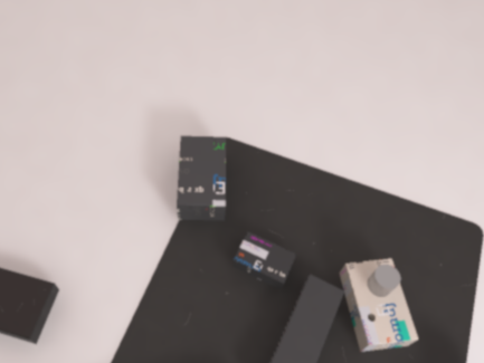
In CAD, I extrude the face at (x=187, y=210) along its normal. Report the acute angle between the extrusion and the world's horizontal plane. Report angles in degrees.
Roughly 1 deg.
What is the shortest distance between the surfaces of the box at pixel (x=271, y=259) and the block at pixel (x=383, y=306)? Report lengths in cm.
Roughly 4.4 cm.
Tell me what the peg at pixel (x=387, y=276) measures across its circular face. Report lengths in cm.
Roughly 2.1 cm.
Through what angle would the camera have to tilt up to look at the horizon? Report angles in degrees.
Roughly 61 deg.
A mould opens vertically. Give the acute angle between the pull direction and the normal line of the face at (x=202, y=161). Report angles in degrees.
Roughly 0 deg.
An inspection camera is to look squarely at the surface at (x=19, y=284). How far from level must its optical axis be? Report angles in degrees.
Roughly 90 deg.
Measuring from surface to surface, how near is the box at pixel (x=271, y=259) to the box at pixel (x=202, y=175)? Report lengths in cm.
Roughly 2.9 cm.
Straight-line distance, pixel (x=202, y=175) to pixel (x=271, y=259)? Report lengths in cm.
Roughly 10.4 cm.
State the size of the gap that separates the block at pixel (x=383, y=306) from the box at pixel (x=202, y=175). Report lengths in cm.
Roughly 12.1 cm.
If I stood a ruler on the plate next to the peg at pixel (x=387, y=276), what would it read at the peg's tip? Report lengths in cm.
Roughly 2.5 cm.
